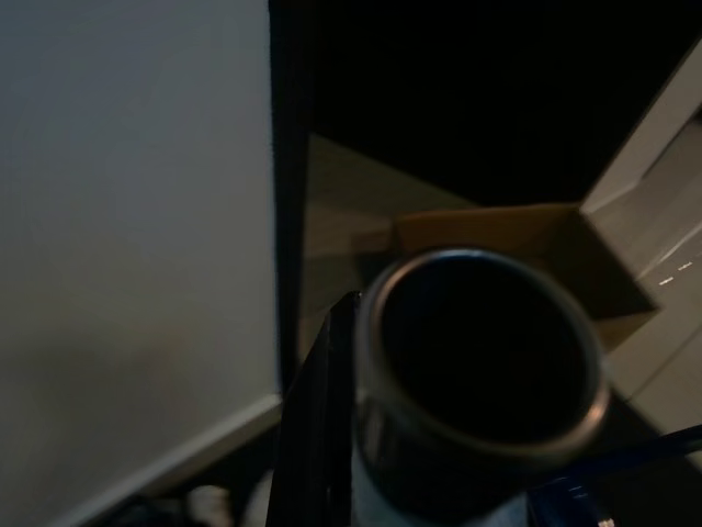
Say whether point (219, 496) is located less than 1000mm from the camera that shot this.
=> yes
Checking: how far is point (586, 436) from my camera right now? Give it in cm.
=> 7.8cm
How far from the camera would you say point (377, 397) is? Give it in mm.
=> 73mm
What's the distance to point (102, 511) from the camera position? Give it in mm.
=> 506mm
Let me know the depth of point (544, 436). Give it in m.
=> 0.079m
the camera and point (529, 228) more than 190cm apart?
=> no
